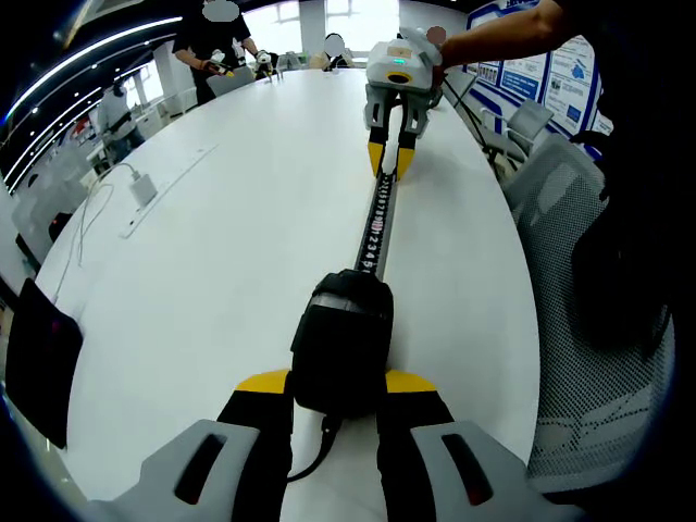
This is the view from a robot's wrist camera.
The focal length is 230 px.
[INFO] depth reading for the surface at (x=474, y=334) (m): 0.184
[INFO] the surface at (x=263, y=164) rearward offset from the surface at (x=419, y=219) (m): 0.083
[INFO] more remote of the surface at (x=431, y=307) and the surface at (x=177, y=214): surface at (x=177, y=214)
[INFO] nearer to lens (the surface at (x=511, y=300) / the surface at (x=186, y=193)): surface at (x=511, y=300)
[INFO] dist the surface at (x=419, y=219) to the surface at (x=186, y=193) (m): 0.371
